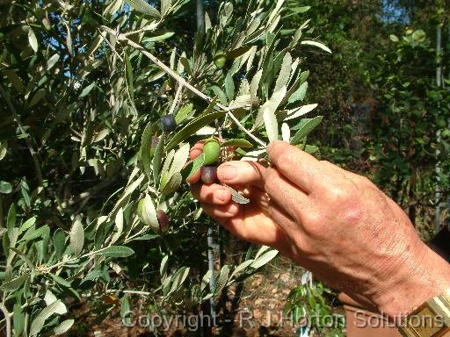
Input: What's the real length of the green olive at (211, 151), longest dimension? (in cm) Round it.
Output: about 2 cm
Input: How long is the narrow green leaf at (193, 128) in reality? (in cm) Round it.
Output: about 5 cm
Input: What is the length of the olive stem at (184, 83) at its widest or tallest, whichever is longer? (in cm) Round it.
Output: about 17 cm
